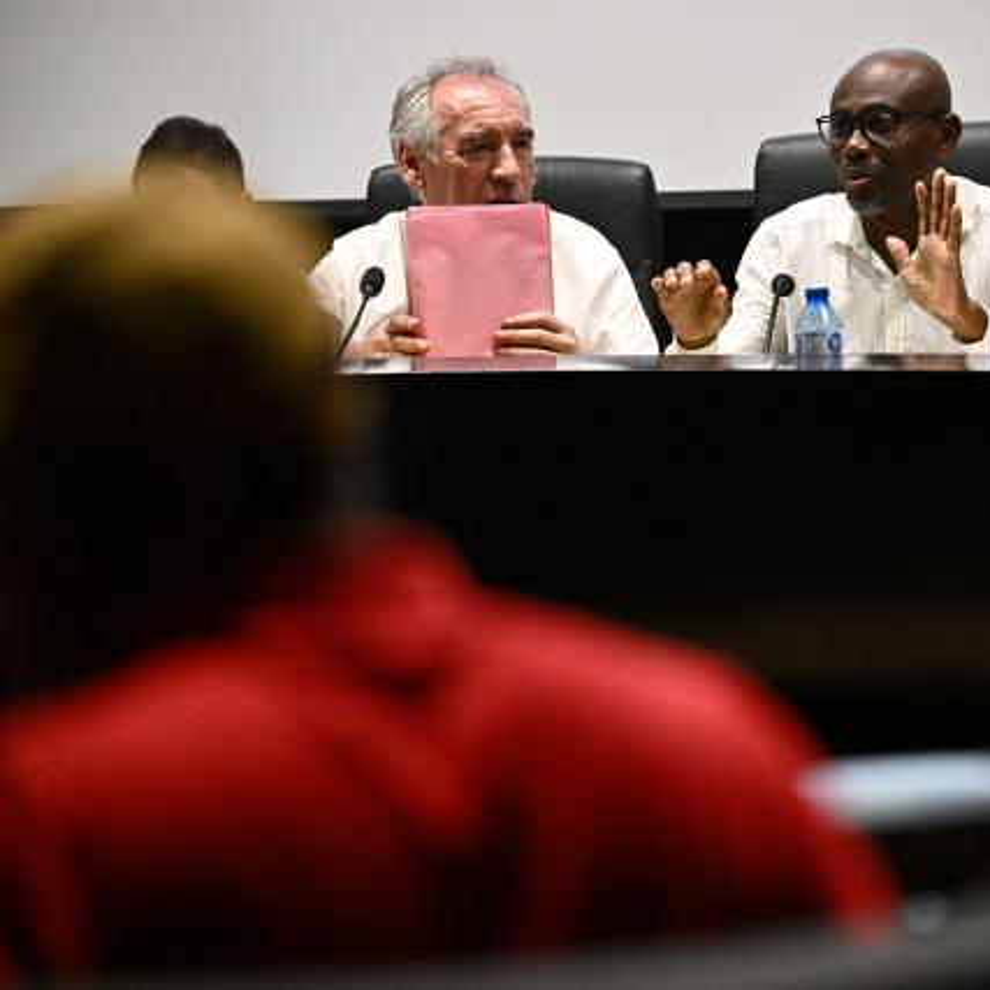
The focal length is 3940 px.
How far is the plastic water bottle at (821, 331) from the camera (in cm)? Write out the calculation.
Opposite edges: (819, 287), (818, 367)
Physical size ≈ 11.9 cm
Apparent size = sqrt((819 - 818)^2 + (367 - 287)^2) = 80 px
Distance from the camera = focal length * physical size / apparent size = 3940 * 11.9 / 80 = 586.1 cm
